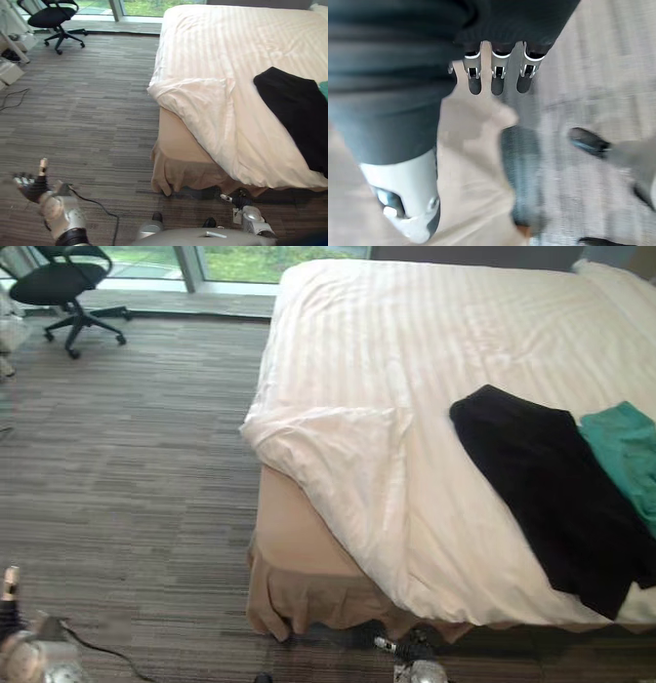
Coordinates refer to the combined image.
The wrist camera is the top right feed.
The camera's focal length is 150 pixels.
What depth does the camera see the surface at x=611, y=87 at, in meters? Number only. 0.535
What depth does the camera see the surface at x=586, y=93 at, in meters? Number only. 0.561
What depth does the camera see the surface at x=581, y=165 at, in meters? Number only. 0.542
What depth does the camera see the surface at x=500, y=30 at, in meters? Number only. 0.065
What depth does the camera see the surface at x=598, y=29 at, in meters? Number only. 0.579
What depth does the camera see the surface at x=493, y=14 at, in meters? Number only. 0.055
